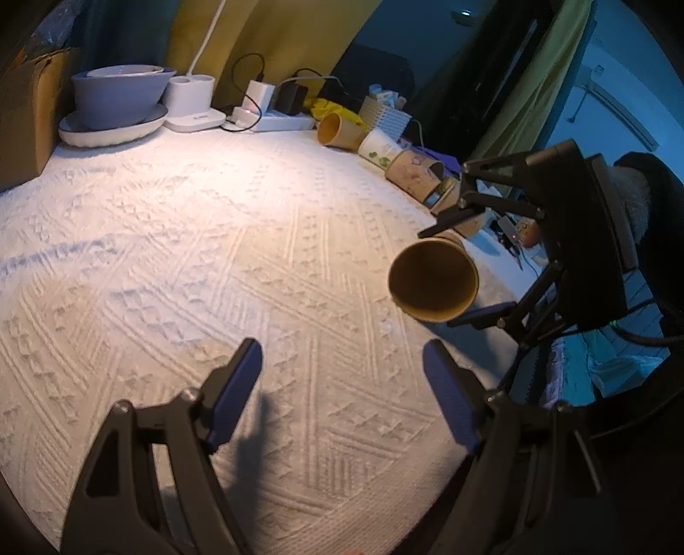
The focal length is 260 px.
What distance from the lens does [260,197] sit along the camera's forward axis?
24.8 centimetres

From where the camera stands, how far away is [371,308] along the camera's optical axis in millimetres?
204

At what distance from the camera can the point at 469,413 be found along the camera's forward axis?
68 mm

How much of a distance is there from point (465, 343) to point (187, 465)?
0.24m

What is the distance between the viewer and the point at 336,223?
272 mm

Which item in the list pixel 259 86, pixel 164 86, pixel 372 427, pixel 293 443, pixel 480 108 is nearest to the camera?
pixel 293 443

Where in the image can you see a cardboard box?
(26, 118)

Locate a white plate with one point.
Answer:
[114, 135]

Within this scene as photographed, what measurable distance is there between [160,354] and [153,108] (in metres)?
0.35

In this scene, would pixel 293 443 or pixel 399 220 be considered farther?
pixel 399 220

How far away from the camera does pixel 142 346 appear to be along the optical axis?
0.344 ft

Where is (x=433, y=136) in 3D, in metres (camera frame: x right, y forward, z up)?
(0.460, 1.115, 0.697)

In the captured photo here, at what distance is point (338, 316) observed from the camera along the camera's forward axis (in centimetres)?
18.4

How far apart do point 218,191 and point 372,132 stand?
13.53 inches

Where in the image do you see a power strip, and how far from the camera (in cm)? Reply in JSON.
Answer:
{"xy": [272, 115], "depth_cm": 40.3}

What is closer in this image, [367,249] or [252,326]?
[252,326]

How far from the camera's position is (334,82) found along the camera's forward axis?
19.21 inches

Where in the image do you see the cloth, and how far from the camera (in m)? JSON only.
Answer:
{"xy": [214, 234], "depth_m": 0.184}

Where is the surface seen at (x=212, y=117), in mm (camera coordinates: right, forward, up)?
(-205, 326, 255)

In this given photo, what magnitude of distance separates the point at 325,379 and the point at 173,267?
120 millimetres

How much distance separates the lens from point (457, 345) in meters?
0.22
